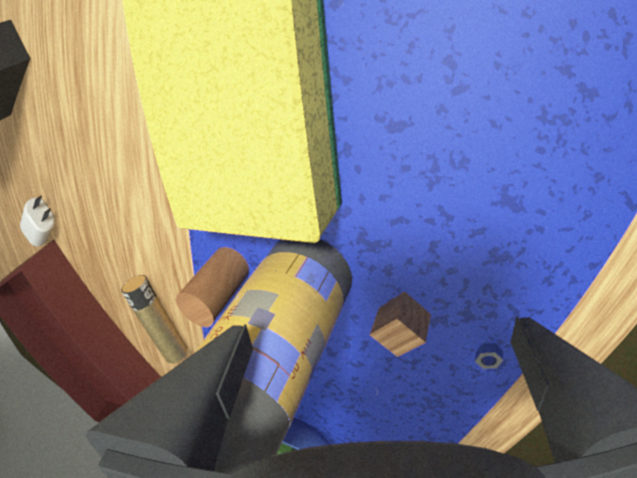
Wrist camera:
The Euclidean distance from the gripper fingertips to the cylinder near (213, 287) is 3.9 inches.
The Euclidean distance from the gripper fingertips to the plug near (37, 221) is 11.2 inches.
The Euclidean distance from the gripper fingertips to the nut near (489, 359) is 4.1 inches.
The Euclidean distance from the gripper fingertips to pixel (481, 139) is 3.1 inches.
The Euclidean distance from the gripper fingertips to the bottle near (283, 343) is 1.5 inches.
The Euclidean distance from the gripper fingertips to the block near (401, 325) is 2.2 inches.
